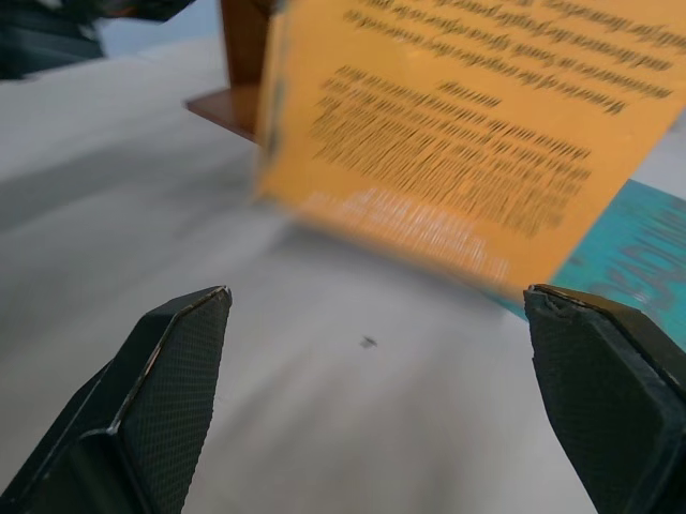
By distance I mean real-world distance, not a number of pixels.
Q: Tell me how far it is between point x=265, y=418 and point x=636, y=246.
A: roughly 28.5 centimetres
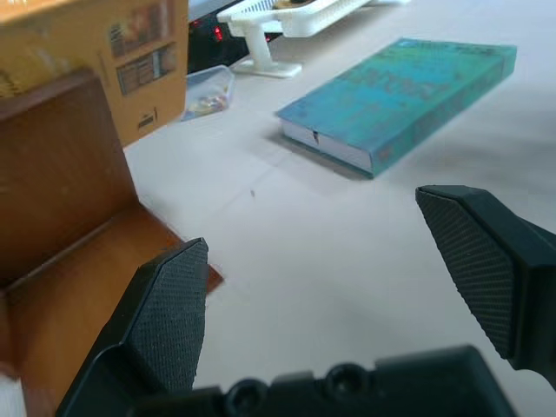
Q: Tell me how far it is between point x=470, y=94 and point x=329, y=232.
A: roughly 24.0 centimetres
